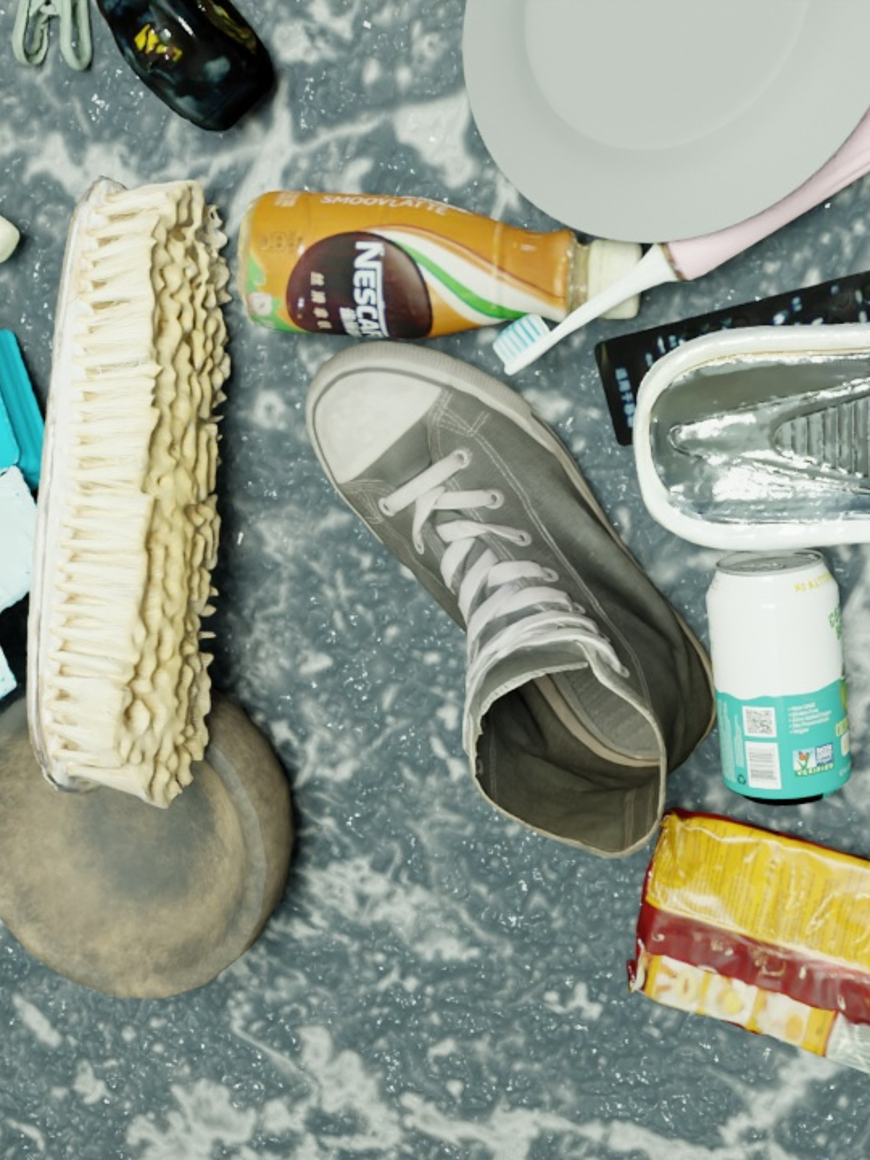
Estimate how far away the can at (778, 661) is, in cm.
62.5
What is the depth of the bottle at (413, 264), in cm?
62.4
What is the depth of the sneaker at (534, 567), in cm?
61.1
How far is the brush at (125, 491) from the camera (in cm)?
63.5
